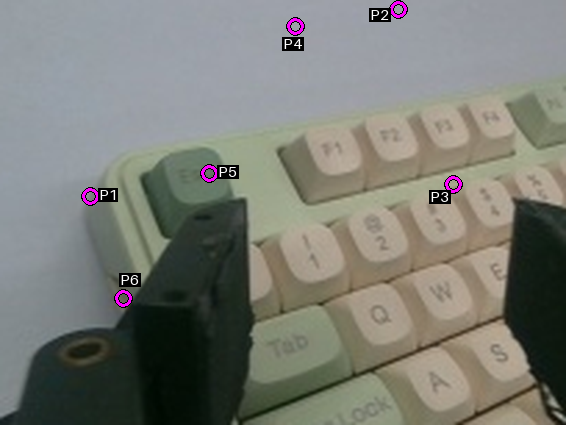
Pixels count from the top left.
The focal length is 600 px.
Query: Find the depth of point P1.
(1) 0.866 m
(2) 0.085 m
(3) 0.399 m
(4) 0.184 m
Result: 4
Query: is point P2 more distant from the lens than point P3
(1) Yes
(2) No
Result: 1
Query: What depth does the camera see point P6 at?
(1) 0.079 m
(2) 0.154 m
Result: 2
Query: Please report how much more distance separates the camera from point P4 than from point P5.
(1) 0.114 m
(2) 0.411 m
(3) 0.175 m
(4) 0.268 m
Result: 1
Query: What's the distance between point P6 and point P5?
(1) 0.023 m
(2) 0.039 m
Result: 2
